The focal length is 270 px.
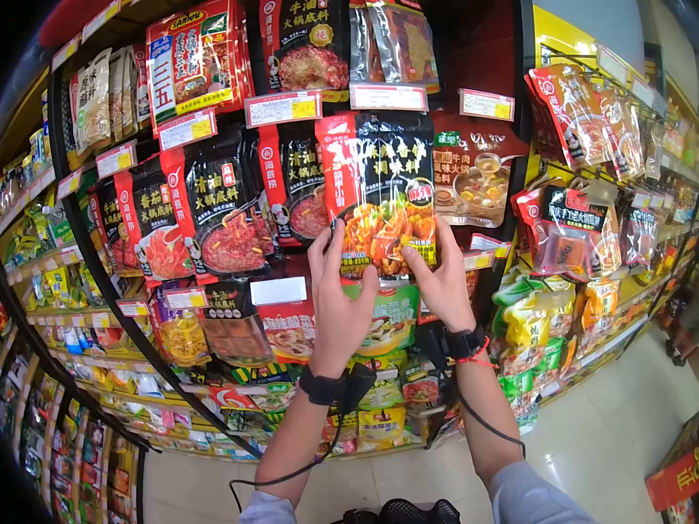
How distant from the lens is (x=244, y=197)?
0.364 m

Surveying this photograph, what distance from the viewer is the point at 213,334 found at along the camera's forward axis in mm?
589

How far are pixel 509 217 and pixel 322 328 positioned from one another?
39.6 cm

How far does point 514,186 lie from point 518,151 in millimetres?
66

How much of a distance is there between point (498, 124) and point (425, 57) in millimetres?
166

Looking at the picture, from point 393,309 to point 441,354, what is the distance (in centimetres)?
22.4

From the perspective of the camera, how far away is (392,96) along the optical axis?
29.1 centimetres

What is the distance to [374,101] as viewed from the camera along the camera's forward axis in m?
0.291

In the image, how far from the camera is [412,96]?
11.51 inches

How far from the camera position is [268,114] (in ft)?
0.962

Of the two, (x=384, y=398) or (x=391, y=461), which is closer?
(x=384, y=398)

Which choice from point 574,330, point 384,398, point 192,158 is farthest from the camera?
point 384,398

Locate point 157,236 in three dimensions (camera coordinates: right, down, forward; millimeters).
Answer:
(-346, -46, 394)

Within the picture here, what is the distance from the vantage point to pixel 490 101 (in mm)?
302

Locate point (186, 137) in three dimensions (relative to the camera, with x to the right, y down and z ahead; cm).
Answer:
(-22.2, -16.3, 28.5)

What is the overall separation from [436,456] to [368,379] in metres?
1.166

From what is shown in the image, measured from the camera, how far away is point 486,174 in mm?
408

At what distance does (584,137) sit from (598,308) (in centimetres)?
46.2

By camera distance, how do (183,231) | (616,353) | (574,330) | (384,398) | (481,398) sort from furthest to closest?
(616,353)
(384,398)
(574,330)
(183,231)
(481,398)

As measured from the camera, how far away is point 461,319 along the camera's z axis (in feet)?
1.013

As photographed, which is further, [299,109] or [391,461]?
[391,461]

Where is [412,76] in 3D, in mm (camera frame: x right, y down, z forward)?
(82, -263, 308)
